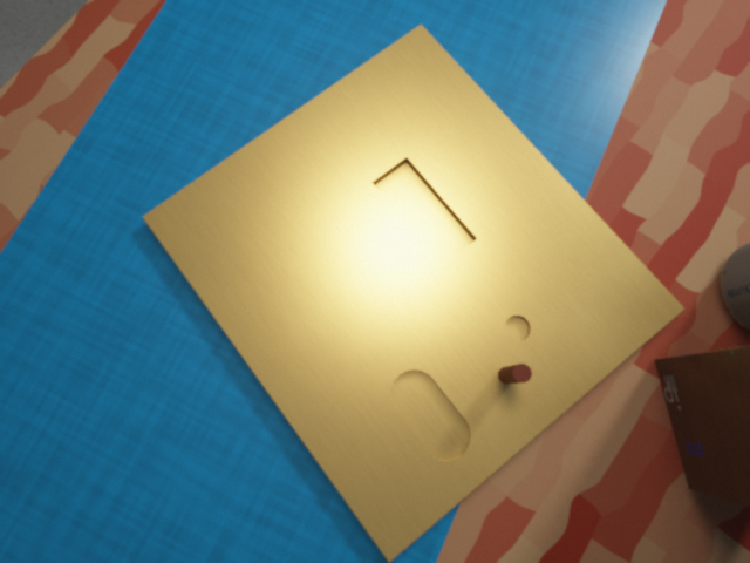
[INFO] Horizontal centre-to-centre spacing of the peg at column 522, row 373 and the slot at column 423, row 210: 9 centimeters
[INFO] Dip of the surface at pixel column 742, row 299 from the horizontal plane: 90 degrees
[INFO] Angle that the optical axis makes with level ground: 77 degrees
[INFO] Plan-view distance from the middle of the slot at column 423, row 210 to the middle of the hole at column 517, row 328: 8 centimeters
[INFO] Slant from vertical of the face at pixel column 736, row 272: 0 degrees
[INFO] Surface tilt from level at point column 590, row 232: 0 degrees
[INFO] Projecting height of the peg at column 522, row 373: 3 centimeters
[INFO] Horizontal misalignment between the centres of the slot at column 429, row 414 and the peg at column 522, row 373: 4 centimeters
